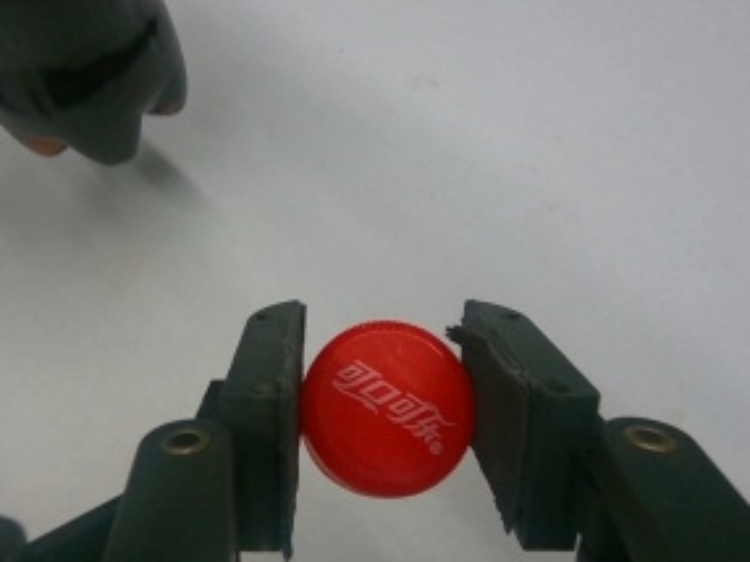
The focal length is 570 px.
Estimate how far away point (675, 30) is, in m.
0.228
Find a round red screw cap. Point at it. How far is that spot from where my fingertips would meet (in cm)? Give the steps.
Where the fingertips would meet: at (377, 348), depth: about 11.2 cm
Round red screw cap: at (389, 418), depth: about 8.3 cm
Forward = object depth - fingertip depth = 8.3 - 11.2 = -2.9 cm
Right of the fingertips: about 0.0 cm
Down from the fingertips: about 0.9 cm
Distance = sqrt(forward^2 + right^2 + down^2) = sqrt((-2.9)^2 + 0.0^2 + 0.9^2) = 3.0 cm
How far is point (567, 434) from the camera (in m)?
0.073
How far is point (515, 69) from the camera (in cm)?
22.9
